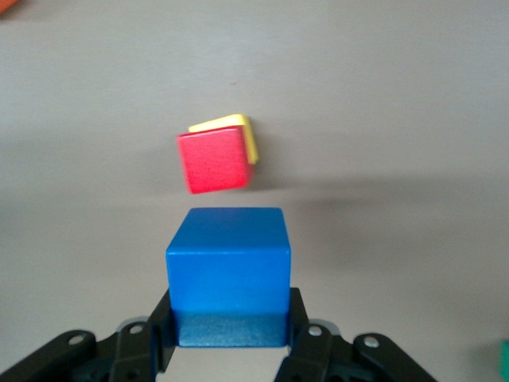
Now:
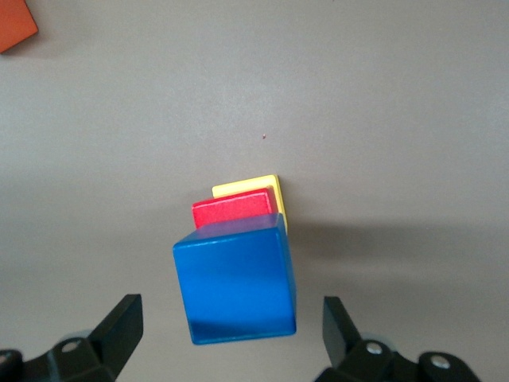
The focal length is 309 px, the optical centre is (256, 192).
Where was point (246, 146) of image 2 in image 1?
[218, 92]
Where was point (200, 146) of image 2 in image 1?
[179, 94]
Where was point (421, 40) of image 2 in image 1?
out of view
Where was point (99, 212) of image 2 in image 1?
[99, 157]
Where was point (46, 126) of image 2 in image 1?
[44, 84]
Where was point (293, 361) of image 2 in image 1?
hidden
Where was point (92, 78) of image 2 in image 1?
[79, 38]
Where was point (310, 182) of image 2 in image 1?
[274, 120]
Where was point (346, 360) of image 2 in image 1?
on the gripper
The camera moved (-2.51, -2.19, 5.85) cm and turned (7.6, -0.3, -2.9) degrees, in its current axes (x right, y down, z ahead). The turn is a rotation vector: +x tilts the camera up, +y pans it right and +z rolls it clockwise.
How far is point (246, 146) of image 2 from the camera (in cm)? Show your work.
Same point in image 1: (218, 92)
Lens distortion: small
With the camera's turn undone = (218, 92) rotated by (-7.6, 0.3, 2.9) degrees = (225, 134)
Disparity in x = 225 - 246 = -21 px
Pixels from centre = 225 - 256 = -31 px
Depth = (focal length * move right - pixels from centre * move ahead) / disparity = (309 * (-2.51) - (-31) * 5.85) / (-21) = (-775.59 - (-181.35)) / (-21) = -594.24 / (-21) = 28.3 cm
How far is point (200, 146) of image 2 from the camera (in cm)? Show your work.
Same point in image 1: (179, 94)
Lens distortion: small
With the camera's turn undone = (179, 94) rotated by (-7.6, 0.3, 2.9) degrees = (187, 134)
Disparity in x = 187 - 200 = -13 px
Pixels from centre = 187 - 256 = -69 px
Depth = (focal length * move right - pixels from centre * move ahead) / disparity = (309 * (-2.51) - (-69) * 5.85) / (-13) = (-775.59 - (-403.65)) / (-13) = -371.94 / (-13) = 28.6 cm
